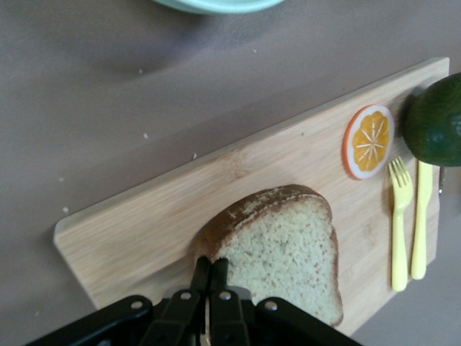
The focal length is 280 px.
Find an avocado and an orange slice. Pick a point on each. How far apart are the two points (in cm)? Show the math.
Avocado: at (431, 126), depth ≈ 19.6 cm
Orange slice: at (369, 137), depth ≈ 21.1 cm
Gap across the image ≈ 3.7 cm
Depth gap = 21.1 - 19.6 = 1.5 cm
Distance = sqrt(gap across the image^2 + depth gap^2) = sqrt(3.7^2 + 1.5^2) = 4.0 cm
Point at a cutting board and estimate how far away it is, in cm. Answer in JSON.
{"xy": [124, 246], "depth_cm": 14.5}
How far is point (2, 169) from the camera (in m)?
0.122
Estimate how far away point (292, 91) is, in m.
0.189
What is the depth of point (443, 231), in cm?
36.3
